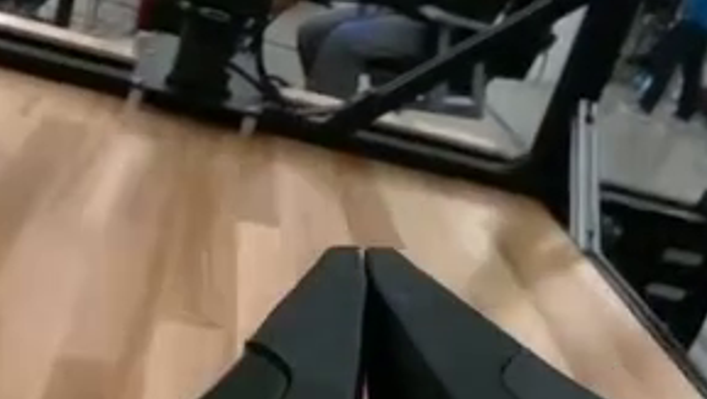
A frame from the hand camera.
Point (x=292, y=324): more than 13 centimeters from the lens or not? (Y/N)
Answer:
N
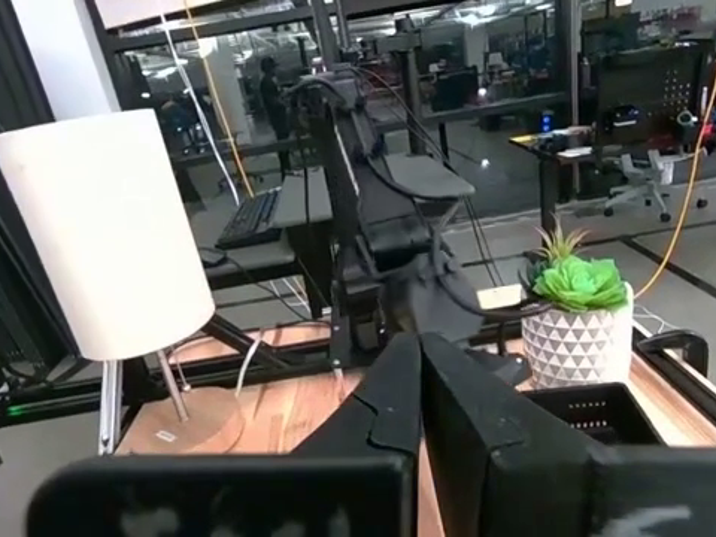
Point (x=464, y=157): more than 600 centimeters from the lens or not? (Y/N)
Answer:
N
